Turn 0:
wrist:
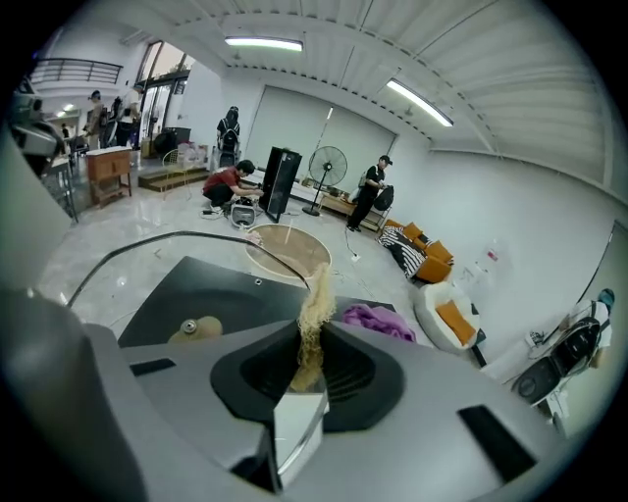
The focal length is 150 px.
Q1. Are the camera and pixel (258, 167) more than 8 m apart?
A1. No

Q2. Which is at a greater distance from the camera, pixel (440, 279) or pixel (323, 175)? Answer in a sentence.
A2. Pixel (323, 175) lies farther out.

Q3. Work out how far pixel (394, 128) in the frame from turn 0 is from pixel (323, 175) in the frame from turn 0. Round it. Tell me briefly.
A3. About 2.3 m apart.

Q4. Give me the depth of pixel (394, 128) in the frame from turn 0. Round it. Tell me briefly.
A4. Roughly 2.8 m from the viewpoint.

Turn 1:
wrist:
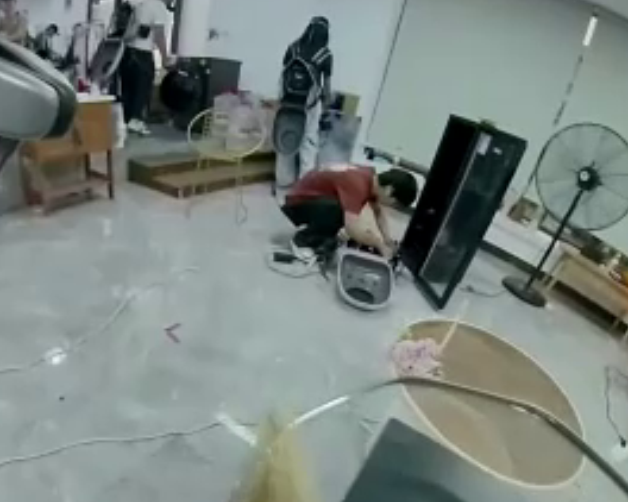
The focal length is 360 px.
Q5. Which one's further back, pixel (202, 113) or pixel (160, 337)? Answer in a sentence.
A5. Pixel (202, 113), it's more distant.

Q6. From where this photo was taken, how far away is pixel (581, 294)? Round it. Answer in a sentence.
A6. Its depth is about 3.3 m.

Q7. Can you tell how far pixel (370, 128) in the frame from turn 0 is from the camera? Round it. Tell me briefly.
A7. Close to 3.0 m.

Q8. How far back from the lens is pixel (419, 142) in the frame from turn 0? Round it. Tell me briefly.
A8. Depth: 2.8 m.

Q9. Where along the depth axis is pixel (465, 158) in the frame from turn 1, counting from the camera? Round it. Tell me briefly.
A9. Estimated at 2.2 m.

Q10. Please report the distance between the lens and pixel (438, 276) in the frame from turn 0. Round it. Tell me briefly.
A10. Somewhere near 2.1 m.

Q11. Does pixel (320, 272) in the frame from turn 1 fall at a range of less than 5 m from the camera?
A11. Yes

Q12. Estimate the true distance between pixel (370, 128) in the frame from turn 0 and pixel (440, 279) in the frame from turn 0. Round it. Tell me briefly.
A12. Around 3.8 m.

